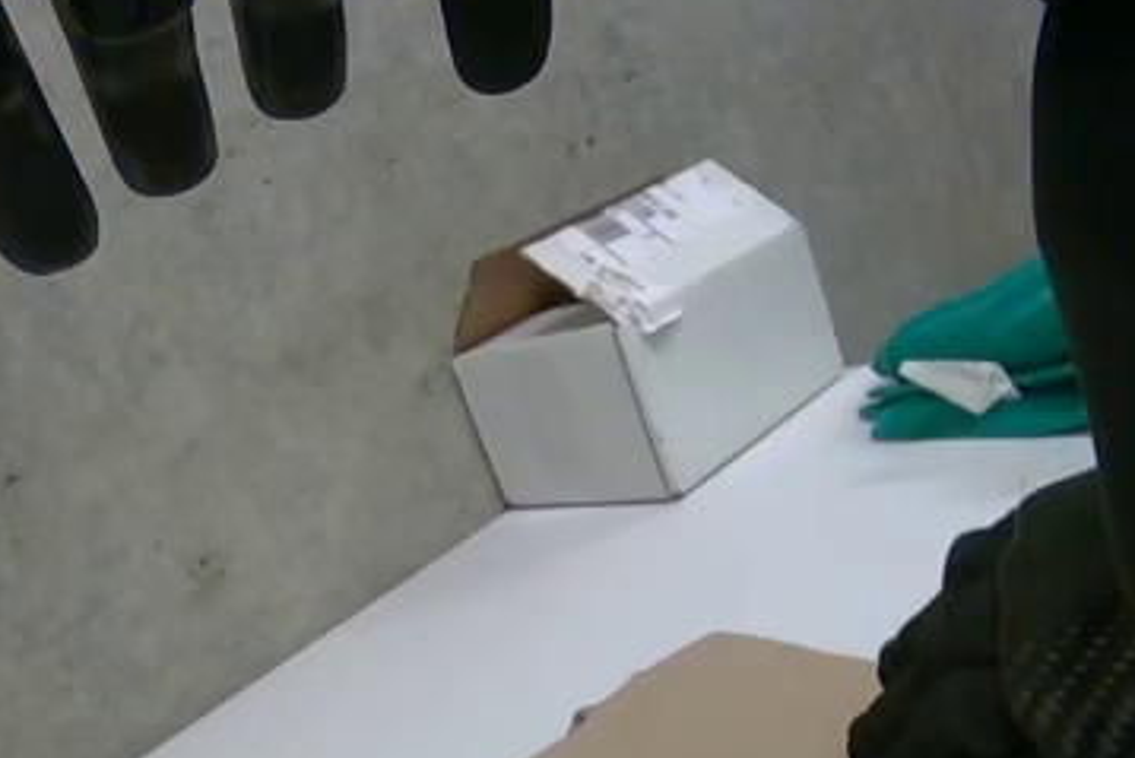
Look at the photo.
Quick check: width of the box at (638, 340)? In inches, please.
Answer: 9.8 inches
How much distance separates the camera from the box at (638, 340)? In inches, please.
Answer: 28.7 inches
